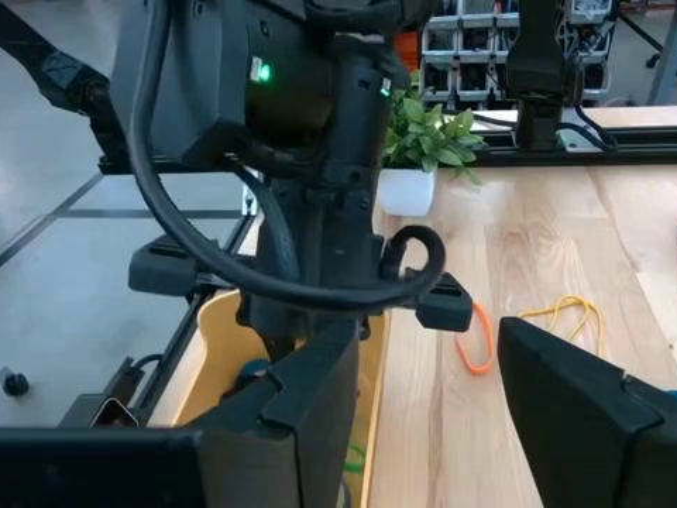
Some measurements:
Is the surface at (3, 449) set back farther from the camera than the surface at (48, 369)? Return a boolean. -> false
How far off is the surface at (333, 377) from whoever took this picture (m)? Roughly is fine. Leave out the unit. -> 0.08
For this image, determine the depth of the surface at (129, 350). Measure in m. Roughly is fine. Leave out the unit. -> 1.52
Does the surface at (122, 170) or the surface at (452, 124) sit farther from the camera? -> surface at (122, 170)
